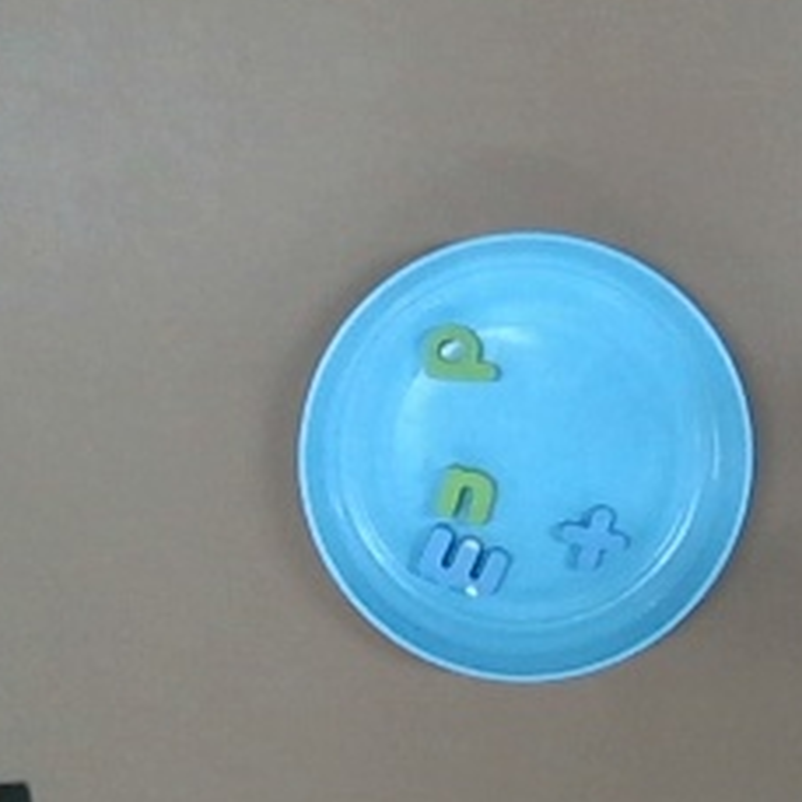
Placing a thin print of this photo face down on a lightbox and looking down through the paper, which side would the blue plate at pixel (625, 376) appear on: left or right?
Left

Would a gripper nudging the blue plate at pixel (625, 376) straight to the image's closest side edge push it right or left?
Right

